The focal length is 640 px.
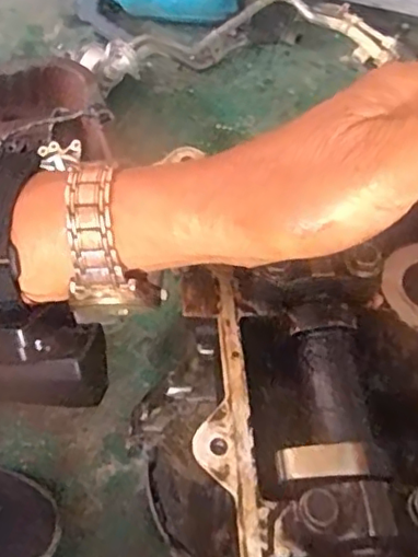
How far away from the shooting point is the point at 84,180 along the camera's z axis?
24.0 centimetres

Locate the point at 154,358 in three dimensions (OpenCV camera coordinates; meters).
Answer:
(-0.067, 0.093, 0.789)

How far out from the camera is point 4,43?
997 mm

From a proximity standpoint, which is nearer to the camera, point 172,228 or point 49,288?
point 172,228

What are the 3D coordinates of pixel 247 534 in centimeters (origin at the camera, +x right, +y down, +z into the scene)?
(1.2, 8.4, 23.2)

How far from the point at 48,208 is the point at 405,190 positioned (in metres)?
0.130

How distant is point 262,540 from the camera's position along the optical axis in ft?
0.760

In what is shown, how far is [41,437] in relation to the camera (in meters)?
0.729

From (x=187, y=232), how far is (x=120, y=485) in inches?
21.45

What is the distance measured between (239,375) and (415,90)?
4.87 inches

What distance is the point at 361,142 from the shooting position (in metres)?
0.206

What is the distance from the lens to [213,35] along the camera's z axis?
101.6cm

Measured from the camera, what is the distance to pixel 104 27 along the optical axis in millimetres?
1029

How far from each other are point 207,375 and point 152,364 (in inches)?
2.57

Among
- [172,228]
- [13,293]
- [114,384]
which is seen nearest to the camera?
[172,228]

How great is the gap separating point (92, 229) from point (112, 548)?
1.770 feet

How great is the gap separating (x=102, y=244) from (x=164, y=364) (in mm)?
556

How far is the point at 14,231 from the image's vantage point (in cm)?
25.1

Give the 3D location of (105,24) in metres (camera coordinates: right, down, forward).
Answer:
(-0.172, -0.426, 1.029)

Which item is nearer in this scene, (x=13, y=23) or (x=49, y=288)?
(x=49, y=288)

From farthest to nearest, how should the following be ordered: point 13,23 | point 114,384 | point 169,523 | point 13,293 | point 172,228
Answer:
point 13,23 → point 114,384 → point 169,523 → point 13,293 → point 172,228

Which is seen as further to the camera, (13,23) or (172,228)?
(13,23)

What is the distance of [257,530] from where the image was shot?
0.233 meters
